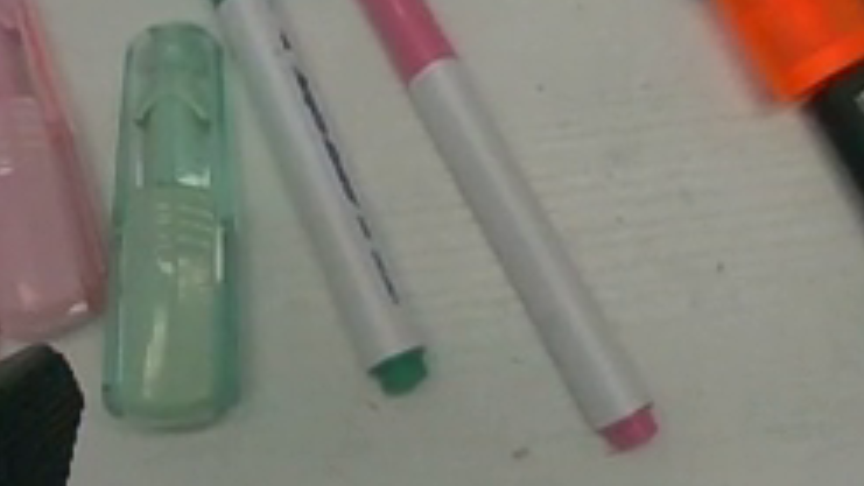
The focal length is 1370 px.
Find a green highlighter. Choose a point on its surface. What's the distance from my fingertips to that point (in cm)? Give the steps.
Where the fingertips would meet: at (467, 449), depth: about 14.8 cm
Green highlighter: at (176, 316), depth: about 27.9 cm
Forward = object depth - fingertip depth = 27.9 - 14.8 = 13.1 cm
Right of the fingertips: about -6.7 cm
Down from the fingertips: about -0.5 cm
Distance = sqrt(forward^2 + right^2 + down^2) = sqrt(13.1^2 + (-6.7)^2 + (-0.5)^2) = 14.7 cm
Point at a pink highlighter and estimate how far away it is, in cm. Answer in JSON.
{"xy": [36, 256], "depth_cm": 27.9}
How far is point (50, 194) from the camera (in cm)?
28.1
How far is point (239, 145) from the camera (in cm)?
29.7
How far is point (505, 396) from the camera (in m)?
0.295
